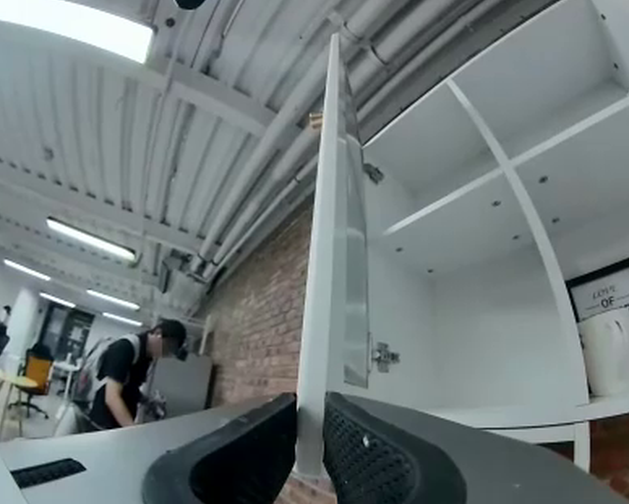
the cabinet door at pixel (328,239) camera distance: 0.5 feet
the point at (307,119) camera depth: 4.8 feet
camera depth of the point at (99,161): 6.0 feet
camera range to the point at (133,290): 12.1 feet
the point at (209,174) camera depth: 6.6 feet
